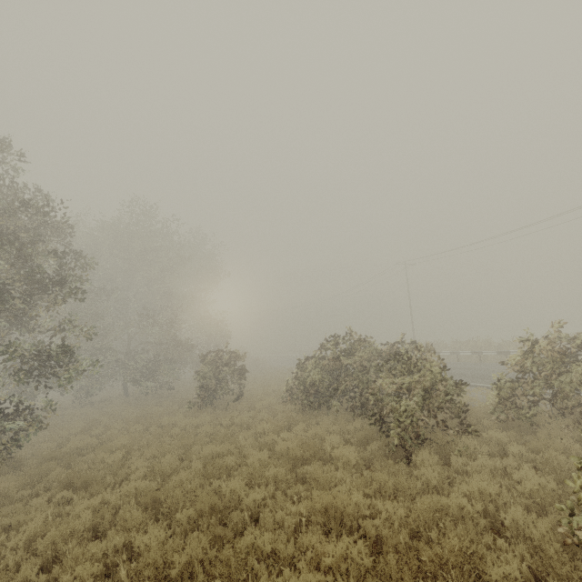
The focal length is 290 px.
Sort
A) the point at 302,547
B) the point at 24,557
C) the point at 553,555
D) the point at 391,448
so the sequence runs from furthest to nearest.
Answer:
1. the point at 391,448
2. the point at 24,557
3. the point at 302,547
4. the point at 553,555

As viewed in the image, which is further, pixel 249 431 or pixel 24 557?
pixel 249 431

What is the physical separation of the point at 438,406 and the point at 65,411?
2403 cm

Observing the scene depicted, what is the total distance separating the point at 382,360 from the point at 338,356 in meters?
1.98

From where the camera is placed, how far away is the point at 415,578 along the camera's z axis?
4.10m

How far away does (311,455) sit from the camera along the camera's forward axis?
26.8 feet

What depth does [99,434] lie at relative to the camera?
14.1m

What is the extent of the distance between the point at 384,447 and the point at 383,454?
20 centimetres

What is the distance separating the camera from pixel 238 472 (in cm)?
776

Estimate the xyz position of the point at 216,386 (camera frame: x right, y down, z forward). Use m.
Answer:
(-4.37, 5.61, 17.17)

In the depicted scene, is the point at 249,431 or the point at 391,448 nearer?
the point at 391,448

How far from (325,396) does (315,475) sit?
19.4 feet

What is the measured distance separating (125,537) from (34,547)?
160 cm

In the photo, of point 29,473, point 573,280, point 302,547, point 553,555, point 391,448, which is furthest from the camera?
point 573,280

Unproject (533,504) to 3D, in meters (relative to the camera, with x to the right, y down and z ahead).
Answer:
(4.23, 3.72, 5.08)

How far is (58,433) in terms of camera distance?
46.2 feet

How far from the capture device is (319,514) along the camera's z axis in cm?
560

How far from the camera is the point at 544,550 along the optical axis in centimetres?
405

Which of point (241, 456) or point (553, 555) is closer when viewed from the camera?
point (553, 555)

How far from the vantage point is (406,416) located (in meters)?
7.59

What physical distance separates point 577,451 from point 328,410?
8171 mm

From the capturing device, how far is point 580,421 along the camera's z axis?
8086 millimetres

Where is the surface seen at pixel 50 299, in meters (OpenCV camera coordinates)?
(-7.96, 0.29, 9.63)
